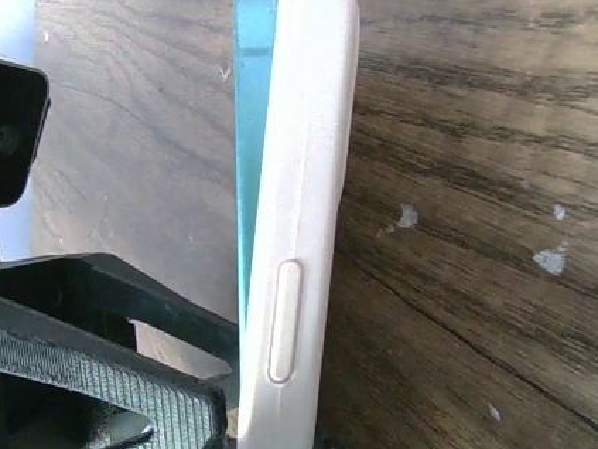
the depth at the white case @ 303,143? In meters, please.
0.077
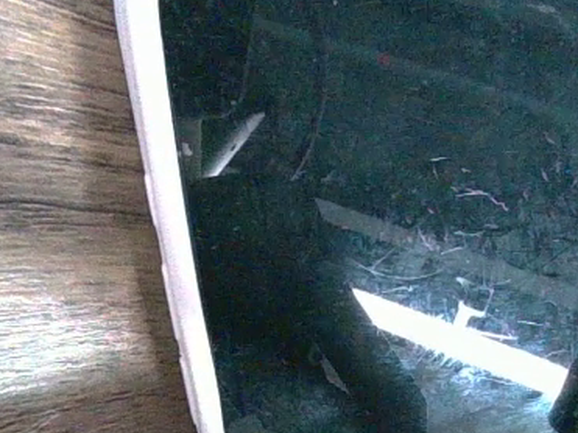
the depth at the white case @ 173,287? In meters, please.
0.080
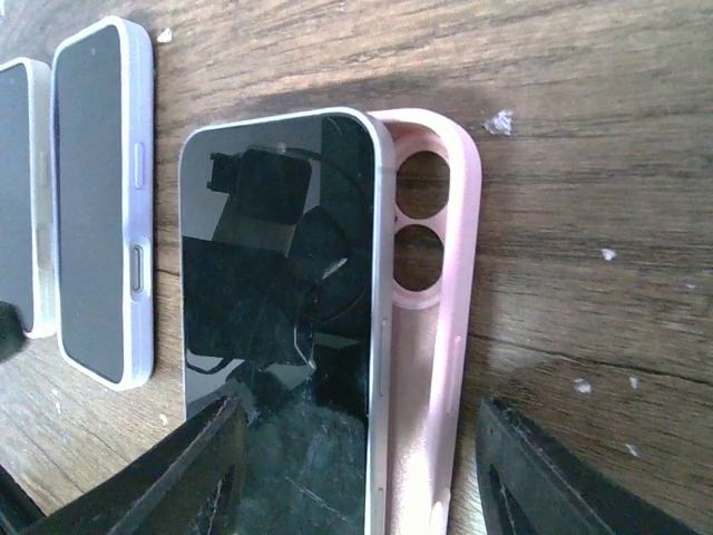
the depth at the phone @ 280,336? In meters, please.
0.111
